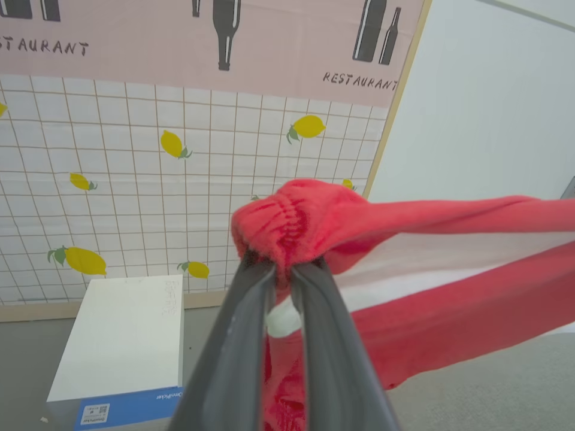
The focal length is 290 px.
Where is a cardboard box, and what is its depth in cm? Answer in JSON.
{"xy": [117, 387], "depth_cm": 51.4}
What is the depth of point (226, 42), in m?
0.505
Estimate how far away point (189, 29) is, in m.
0.482
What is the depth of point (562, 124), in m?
1.028
